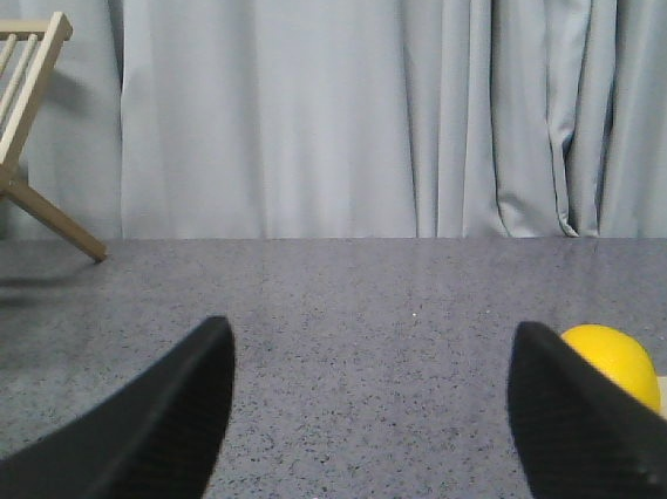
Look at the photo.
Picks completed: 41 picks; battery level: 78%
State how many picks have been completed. 41 picks have been completed.
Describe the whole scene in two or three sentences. A mostly empty, speckled grey surface stretches back to pale grey curtains. A slatted wooden rack stands at the left, and a rounded yellow object sits at the right, next to something pale at the edge of the view. Two blurry dark gripper fingers reach in from the lower left and lower right.
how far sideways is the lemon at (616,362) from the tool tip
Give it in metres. Right 0.14 metres
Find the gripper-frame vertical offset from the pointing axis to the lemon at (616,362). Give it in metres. Down 0.14 metres
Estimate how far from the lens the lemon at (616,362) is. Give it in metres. Roughly 0.34 metres
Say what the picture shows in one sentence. The picture shows a gripper's two dark fingers over a speckled grey surface, with a yellow rounded object on the right, a wooden slatted rack on the left and pale curtains behind.
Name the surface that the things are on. A speckled grey surface
